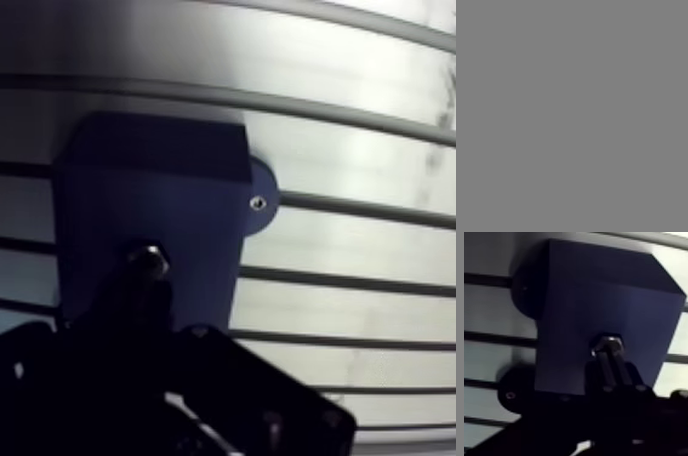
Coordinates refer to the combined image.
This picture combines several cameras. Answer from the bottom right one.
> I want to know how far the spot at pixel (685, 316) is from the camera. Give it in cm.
About 25.9cm
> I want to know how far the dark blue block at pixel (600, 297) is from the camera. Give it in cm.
About 16.7cm
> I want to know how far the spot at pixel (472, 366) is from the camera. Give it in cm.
About 27.3cm
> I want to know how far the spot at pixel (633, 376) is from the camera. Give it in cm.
About 15.7cm
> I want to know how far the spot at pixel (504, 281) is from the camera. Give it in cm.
About 23.7cm
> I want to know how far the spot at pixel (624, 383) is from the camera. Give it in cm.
About 14.6cm
